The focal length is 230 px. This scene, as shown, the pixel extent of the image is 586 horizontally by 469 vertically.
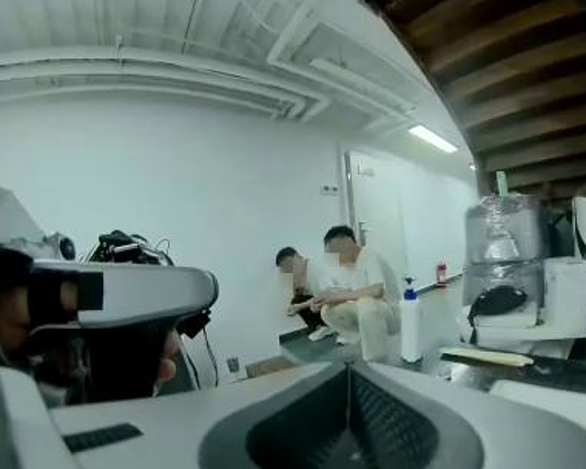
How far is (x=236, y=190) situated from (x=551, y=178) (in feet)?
9.507

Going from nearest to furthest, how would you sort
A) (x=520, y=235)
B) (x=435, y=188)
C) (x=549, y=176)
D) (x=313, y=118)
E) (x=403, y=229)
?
(x=520, y=235), (x=549, y=176), (x=313, y=118), (x=403, y=229), (x=435, y=188)

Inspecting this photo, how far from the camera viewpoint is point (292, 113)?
2280 mm

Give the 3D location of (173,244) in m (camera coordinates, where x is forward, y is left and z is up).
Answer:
(1.801, 0.933, -0.070)

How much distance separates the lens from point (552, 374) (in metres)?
0.227

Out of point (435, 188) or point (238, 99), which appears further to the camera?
point (435, 188)

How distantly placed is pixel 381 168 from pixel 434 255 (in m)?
1.725

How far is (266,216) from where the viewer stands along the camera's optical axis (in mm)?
2180

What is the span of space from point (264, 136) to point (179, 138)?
779 millimetres

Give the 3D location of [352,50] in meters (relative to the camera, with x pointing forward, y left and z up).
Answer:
(1.744, -0.440, 1.655)

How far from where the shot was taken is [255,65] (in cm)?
184.5

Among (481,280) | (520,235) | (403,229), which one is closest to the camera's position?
(520,235)

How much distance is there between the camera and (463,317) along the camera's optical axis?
36.87 inches

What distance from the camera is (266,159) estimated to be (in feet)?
7.365

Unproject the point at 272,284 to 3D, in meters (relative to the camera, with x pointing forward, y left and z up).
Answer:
(2.113, 0.196, -0.450)

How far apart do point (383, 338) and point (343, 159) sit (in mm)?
2118

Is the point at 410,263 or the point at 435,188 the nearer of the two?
the point at 410,263

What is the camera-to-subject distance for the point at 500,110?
122.9 centimetres

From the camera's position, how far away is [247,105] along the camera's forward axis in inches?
82.00

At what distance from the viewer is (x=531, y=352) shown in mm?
666

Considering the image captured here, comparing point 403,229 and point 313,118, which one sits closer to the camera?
point 313,118

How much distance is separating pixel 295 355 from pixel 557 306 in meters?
1.813

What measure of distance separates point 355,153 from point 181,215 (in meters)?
2.052
